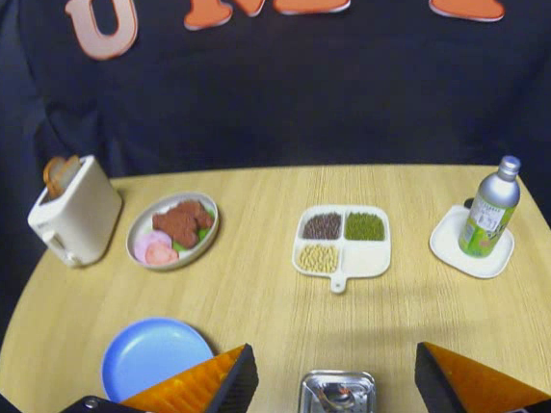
Operator: Length of the straight line joining point column 201, row 32 and the blue plate located at column 145, row 351?
A: 233 millimetres B: 682 millimetres C: 398 millimetres D: 1168 millimetres
Robot: B
Operator: What is the distance between the camera and the blue plate located at column 145, row 351?
A: 107 millimetres B: 208 millimetres C: 787 millimetres D: 405 millimetres
Robot: D
Operator: Is the camera closer to point column 201, row 32 than to the wooden counter located at column 260, row 297?
A: No B: Yes
Robot: A
Operator: For this image, is the camera closer to point column 502, row 87 or not, when compared with point column 518, row 162?
A: No B: Yes
Robot: A
Operator: What's the range from the camera to point column 129, row 242?
A: 2069 millimetres B: 1101 millimetres C: 586 millimetres D: 3888 millimetres
Robot: C
Operator: Need depth of point column 113, row 64 from the camera.
A: 662 millimetres B: 305 millimetres
Robot: A
Operator: What depth would a depth sensor at the camera report for point column 464, row 230?
A: 153 millimetres B: 94 millimetres C: 250 millimetres D: 409 millimetres
Robot: D
